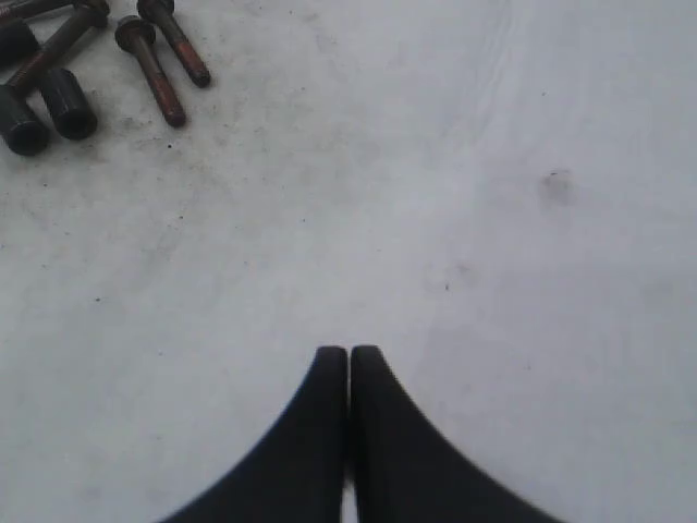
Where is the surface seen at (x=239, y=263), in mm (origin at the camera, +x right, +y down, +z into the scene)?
(-45, 10, 214)

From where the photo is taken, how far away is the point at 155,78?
10.26 inches

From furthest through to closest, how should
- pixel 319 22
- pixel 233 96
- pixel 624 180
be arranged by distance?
pixel 319 22 → pixel 233 96 → pixel 624 180

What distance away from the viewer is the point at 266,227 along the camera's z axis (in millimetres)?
224

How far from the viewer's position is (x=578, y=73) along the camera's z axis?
28.1 cm

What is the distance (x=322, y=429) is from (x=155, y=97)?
224 mm

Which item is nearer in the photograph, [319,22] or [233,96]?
[233,96]

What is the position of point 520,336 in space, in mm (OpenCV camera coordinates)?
(63, 37, 198)

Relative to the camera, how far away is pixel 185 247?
21.7 cm

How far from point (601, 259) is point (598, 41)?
14.5 cm

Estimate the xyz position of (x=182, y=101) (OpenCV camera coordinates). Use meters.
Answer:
(-0.083, -0.067, 0.264)

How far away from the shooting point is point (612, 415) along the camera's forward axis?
0.600 feet

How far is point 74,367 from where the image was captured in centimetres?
18.9

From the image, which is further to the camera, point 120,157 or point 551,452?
point 120,157

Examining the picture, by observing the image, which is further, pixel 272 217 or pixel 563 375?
pixel 272 217

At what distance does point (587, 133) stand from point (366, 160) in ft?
0.35

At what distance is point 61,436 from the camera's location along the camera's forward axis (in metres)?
0.18

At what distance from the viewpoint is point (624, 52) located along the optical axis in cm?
29.1

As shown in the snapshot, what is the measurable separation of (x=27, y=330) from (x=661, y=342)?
232 mm

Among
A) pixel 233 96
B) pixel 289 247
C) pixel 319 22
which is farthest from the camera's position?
pixel 319 22

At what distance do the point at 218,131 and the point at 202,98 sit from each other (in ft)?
0.08

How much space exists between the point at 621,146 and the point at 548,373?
124 millimetres

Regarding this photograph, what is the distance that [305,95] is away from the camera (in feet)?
0.88
